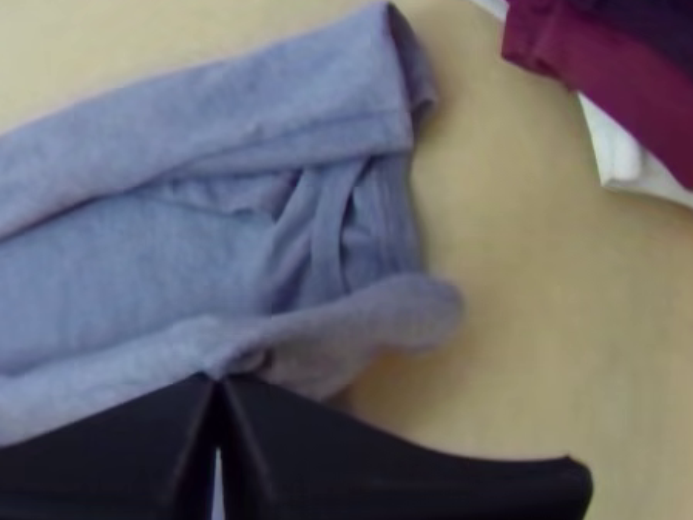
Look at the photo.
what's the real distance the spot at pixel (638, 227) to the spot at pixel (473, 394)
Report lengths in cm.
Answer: ~12.2 centimeters
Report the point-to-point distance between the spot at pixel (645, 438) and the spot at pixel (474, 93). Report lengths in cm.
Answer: ~19.9 centimeters
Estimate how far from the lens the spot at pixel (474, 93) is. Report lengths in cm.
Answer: ~27.3 centimeters
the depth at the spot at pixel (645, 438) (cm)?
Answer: ~22.5 centimeters
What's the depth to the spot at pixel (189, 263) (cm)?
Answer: ~26.1 centimeters
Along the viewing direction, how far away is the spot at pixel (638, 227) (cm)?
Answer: ~24.9 centimeters
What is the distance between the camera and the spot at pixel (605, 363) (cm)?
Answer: ~23.5 centimeters
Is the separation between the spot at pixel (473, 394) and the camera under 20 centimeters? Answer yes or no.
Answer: no
